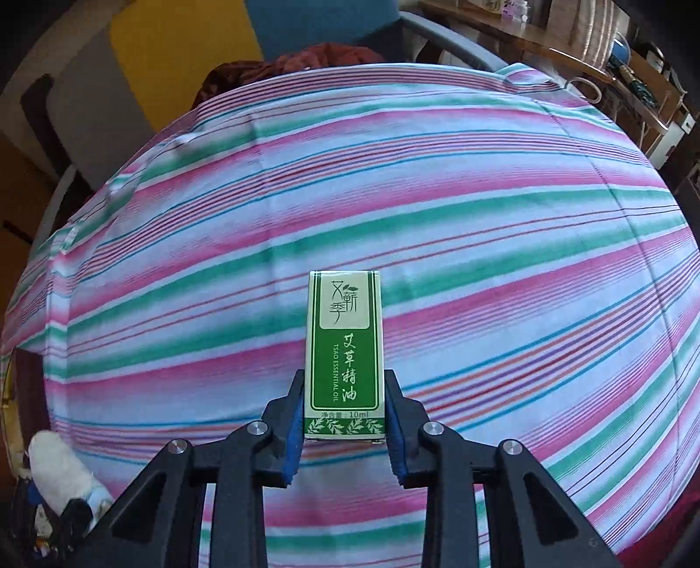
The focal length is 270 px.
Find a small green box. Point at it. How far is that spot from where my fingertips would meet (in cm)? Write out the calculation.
Where the fingertips would meet: pixel (346, 379), depth ≈ 12.9 cm
Small green box: pixel (344, 387), depth ≈ 9.5 cm
Forward = object depth - fingertip depth = 9.5 - 12.9 = -3.4 cm
Right of the fingertips ≈ -0.1 cm
Down from the fingertips ≈ -0.6 cm
Distance = sqrt(forward^2 + right^2 + down^2) = sqrt((-3.4)^2 + (-0.1)^2 + (-0.6)^2) = 3.5 cm
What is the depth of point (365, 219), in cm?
16.7
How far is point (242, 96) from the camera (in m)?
0.206
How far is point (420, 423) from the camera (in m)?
0.080
